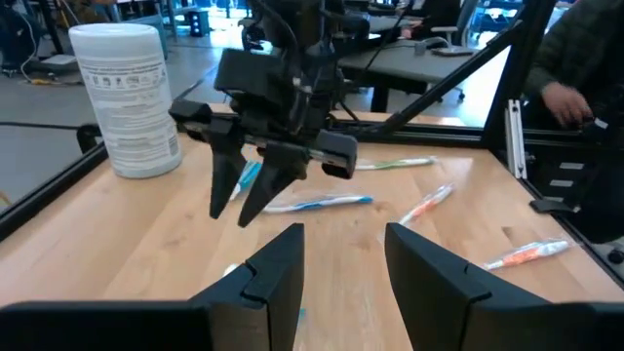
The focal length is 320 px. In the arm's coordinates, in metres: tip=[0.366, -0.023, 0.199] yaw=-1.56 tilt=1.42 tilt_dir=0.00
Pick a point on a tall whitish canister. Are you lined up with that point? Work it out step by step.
Tall whitish canister: pixel (118, 49)
Going straight down, the gripper lands: below the image
Error right in the image ~ -0.260 m
Error up in the image ~ 0.341 m
Image right, in the arm's axes = (cos(yaw), sin(yaw)) = (cos(-1.56), sin(-1.56)) = (0.011, -1.000)
Image up, in the arm's axes = (-sin(yaw), cos(yaw)) = (1.000, 0.011)
Move = error right * image right + error up * image up = -0.260 * (0.011, -1.000) + 0.341 * (1.000, 0.011) = (0.338, 0.264) m
Target = tip + move = (0.366, -0.023) + (0.338, 0.264) = (0.704, 0.241) m
Distance to move = sqrt(0.338**2 + 0.264**2) = 0.429 m
Lined up (within 0.02 m)? 0.429 >= 0.02, so no
